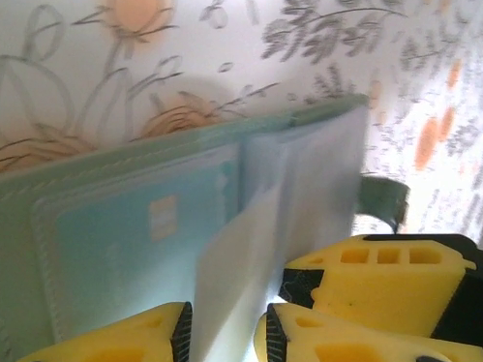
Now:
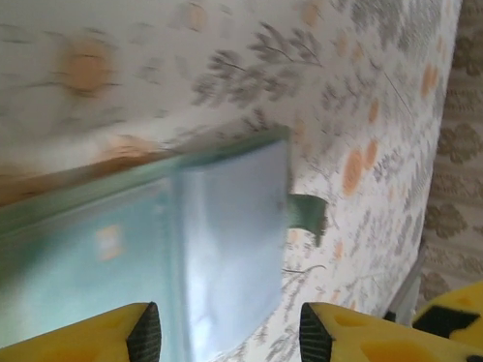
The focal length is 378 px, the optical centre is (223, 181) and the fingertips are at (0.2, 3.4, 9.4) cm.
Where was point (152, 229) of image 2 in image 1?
[212, 206]
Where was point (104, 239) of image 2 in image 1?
[157, 213]
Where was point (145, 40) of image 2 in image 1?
out of view
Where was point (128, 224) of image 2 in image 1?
[185, 197]
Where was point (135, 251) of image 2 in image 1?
[191, 230]
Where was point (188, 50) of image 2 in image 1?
out of view
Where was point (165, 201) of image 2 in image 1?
[228, 174]
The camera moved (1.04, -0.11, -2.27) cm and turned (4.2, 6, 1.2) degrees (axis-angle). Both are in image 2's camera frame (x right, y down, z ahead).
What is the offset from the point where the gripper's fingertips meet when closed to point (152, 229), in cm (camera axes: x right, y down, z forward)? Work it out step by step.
In image 1: (212, 206)
Lens distortion: small
With the camera's turn undone = (212, 206) rotated by (-4.2, -6, -1.2) degrees = (173, 235)
Disparity in x = 173 − 152 = 21 px
Pixels from centre = 173 − 223 = -50 px
Depth = (focal length × move right − pixels from centre × move ahead) ÷ disparity = (378 × 1.04 − (-50) × (-2.27)) ÷ 21 = (393.12 − 113.5) ÷ 21 = 279.62 ÷ 21 = 13.3 cm
Right of the camera = (x − centre x) × depth ÷ focal length = (152 − 223) × 13.3 ÷ 378 = -2.5 cm
Down from the camera = (y − centre y) × depth ÷ focal length = (229 − 181) × 13.3 ÷ 378 = 1.7 cm
From the fingertips = (right, down, depth) − fingertips = (-2.5, 1.7, 13.3) − (0.2, 3.4, 9.4) = (-2.7, -1.7, 3.9) cm
Would the fingertips close on that exact spot? no
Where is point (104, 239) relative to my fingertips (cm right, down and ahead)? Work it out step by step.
In image 1: (157, 213)
Lens distortion: small, but the parallax is too slight for a reliable depth
Depth ≈ 11.7 cm
Right of the camera = (x − centre x) × depth ÷ focal length = (104 − 223) × 11.7 ÷ 378 = -3.7 cm
Down from the camera = (y − centre y) × depth ÷ focal length = (239 − 181) × 11.7 ÷ 378 = 1.8 cm
From the fingertips = (right, down, depth) − fingertips = (-3.7, 1.8, 11.7) − (0.2, 3.4, 9.4) = (-3.9, -1.6, 2.3) cm
Would the fingertips close on that exact spot? no
